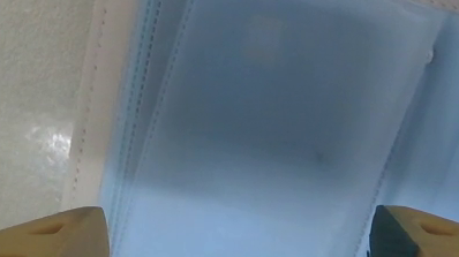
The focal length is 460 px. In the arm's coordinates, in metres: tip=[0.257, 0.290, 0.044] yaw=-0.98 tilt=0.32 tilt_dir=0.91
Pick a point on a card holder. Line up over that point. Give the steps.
Card holder: at (287, 136)
Spot straight below the gripper: (252, 176)
Error right in the picture ≈ 0.009 m
Error up in the picture ≈ 0.012 m
Picture right, in the arm's axes = (cos(yaw), sin(yaw)) = (cos(-0.98), sin(-0.98)) = (0.557, -0.830)
Picture up, in the arm's axes = (-sin(yaw), cos(yaw)) = (0.830, 0.557)
Move = error right × picture right + error up × picture up = 0.009 × (0.557, -0.830) + 0.012 × (0.830, 0.557) = (0.015, -0.001) m
Goal = tip + move = (0.257, 0.290) + (0.015, -0.001) = (0.272, 0.289) m
Distance to move = √(0.015² + (-0.001)²) = 0.015 m
Lined up to begin with (within 0.02 m)? 0.015 < 0.02, so yes
